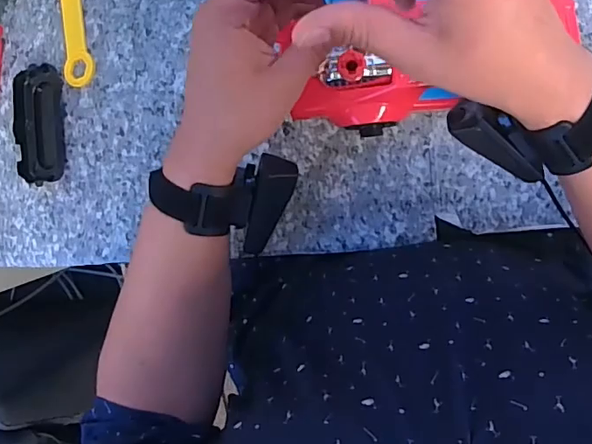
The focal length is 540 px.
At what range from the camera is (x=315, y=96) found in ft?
1.288

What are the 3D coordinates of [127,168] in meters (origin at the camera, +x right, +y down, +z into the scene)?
(-0.158, -0.046, 0.480)

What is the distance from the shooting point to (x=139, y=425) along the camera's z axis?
0.359 m

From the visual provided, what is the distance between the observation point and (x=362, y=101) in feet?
1.283

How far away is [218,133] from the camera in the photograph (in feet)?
1.062

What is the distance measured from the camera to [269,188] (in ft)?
1.221

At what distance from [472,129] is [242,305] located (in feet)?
1.104

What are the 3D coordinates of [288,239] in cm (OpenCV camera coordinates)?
(-0.7, 1.5, 46.6)

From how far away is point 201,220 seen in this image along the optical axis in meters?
0.345

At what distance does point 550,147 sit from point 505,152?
45mm

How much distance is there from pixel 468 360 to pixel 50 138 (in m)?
0.417

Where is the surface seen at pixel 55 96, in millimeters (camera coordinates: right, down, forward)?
(-234, -112, 465)

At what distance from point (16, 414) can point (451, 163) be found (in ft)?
2.022

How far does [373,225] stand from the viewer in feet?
1.494

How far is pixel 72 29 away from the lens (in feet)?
1.522

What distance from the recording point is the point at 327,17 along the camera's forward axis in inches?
9.34
